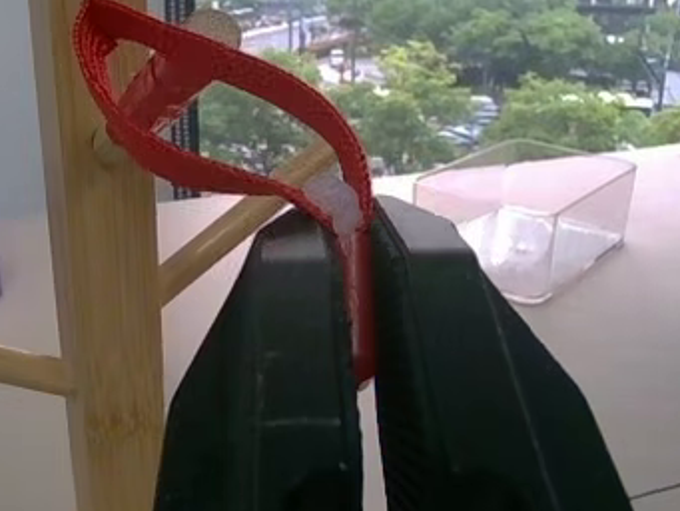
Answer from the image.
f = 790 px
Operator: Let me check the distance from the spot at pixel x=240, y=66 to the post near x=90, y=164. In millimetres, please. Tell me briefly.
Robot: roughly 73 millimeters
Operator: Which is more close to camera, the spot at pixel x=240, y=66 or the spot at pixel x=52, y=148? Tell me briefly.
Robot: The spot at pixel x=240, y=66, by the look of it.
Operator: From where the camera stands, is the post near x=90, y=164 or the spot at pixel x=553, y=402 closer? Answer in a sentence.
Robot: That would be the spot at pixel x=553, y=402.
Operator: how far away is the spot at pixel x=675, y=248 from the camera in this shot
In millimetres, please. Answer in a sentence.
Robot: The spot at pixel x=675, y=248 sits about 574 millimeters away.
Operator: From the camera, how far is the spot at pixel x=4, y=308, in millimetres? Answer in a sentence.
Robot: The depth is 456 millimeters.
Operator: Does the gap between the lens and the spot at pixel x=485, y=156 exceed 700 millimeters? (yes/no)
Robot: No.
